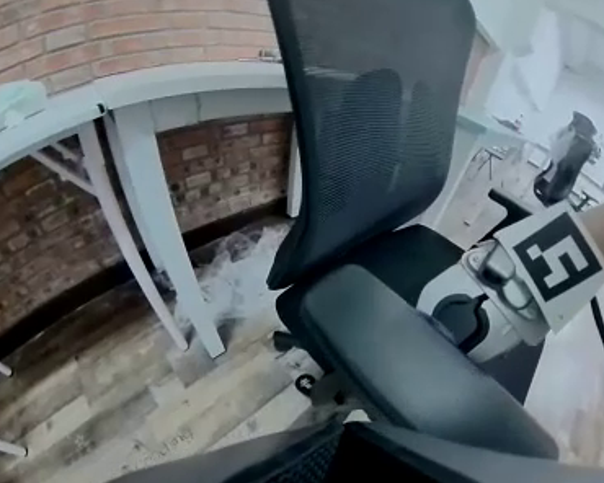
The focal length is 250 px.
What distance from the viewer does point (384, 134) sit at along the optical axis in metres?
0.357

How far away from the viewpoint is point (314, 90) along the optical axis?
0.854ft

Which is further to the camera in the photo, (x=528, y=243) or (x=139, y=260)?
(x=139, y=260)

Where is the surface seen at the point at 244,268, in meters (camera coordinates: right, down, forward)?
(-0.225, 0.100, 0.951)

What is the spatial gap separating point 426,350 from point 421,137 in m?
0.408

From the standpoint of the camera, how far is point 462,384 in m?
0.125

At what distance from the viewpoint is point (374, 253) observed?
20.26 inches

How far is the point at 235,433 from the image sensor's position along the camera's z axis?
568mm

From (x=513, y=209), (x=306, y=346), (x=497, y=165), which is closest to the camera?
(x=306, y=346)

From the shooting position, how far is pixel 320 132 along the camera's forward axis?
283mm

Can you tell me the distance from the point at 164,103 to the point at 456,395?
0.462 meters

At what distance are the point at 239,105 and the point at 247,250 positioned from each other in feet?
2.178

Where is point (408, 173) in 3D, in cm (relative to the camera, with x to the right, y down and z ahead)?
(19.3, -13.2, 43.7)

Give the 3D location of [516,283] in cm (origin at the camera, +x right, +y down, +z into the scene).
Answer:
(16.8, 2.4, 15.0)

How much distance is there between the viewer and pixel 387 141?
366 mm

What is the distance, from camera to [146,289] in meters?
0.562

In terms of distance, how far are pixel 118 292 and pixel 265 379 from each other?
2.393 feet

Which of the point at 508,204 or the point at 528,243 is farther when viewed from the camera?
the point at 508,204

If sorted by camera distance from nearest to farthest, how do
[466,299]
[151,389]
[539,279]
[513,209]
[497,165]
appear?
[539,279] < [466,299] < [513,209] < [151,389] < [497,165]

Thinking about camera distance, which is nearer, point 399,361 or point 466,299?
point 399,361

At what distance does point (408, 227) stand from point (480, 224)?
1637mm

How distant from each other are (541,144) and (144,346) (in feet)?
13.589

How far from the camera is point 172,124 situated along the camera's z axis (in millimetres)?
352
